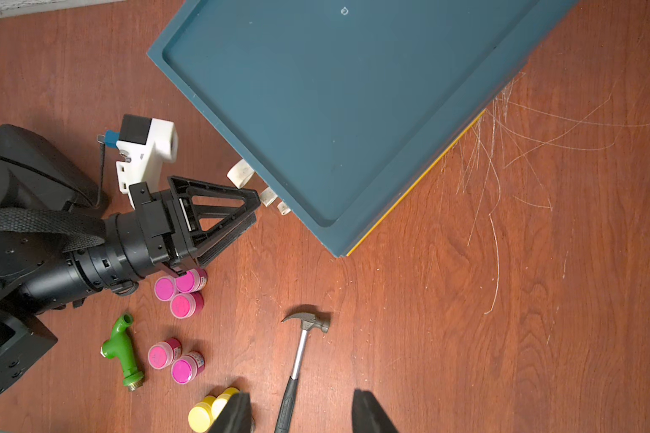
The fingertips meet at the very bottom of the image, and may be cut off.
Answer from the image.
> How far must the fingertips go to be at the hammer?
~285 millimeters
